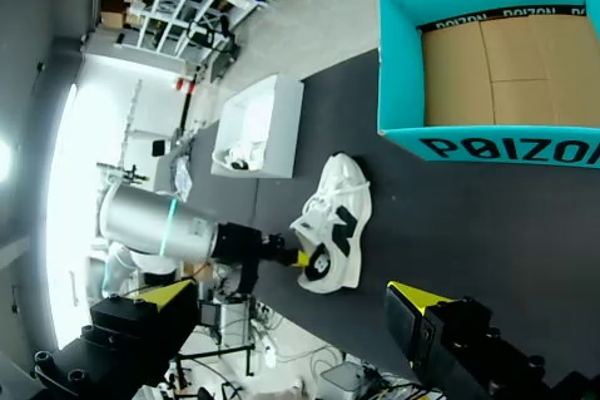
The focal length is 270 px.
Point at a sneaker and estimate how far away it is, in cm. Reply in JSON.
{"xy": [336, 213], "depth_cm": 50.6}
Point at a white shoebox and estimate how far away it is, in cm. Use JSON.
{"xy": [274, 119], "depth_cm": 69.4}
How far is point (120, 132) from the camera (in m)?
4.09
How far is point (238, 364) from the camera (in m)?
2.35
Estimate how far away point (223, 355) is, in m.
2.65
